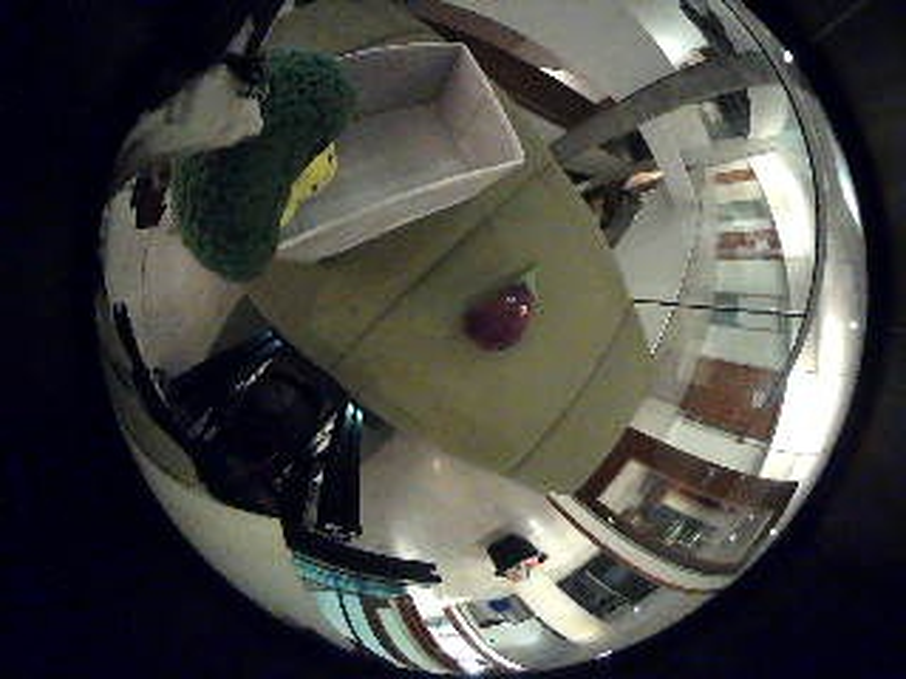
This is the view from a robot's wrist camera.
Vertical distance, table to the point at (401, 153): 0.020 meters.
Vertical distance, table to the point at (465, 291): 0.000 meters.
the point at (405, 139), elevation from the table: 0.021 meters.
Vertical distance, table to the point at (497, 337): 0.088 meters.
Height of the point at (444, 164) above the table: 0.020 meters.
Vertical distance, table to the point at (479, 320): 0.067 meters.
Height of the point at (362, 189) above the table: 0.018 meters.
